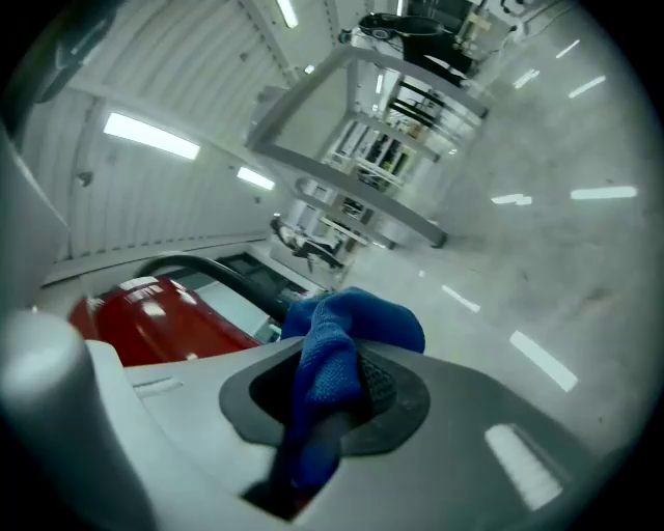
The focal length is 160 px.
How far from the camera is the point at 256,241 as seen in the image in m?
4.469

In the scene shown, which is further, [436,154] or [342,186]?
[436,154]

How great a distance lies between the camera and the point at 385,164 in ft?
11.611

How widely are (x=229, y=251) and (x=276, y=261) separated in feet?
3.929

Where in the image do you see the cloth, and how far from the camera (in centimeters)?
(338, 346), 7.6 centimeters

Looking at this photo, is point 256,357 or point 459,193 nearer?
point 256,357

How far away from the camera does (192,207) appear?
2108mm

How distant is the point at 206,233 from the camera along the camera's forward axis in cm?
272.9

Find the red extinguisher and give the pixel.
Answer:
(155, 311)

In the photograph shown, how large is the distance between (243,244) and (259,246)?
0.513 metres

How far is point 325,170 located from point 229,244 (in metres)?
3.735

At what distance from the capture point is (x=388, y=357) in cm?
7.2

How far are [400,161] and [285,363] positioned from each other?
15.326 feet

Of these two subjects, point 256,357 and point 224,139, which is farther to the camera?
point 224,139

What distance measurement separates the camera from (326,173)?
44.3 cm

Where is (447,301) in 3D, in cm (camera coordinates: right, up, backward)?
(27.1, -9.3, -30.5)

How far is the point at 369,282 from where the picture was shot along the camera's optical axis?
101.6 centimetres

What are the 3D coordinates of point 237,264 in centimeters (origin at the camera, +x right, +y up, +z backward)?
(-215.0, -9.3, -335.7)

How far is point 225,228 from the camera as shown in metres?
3.198
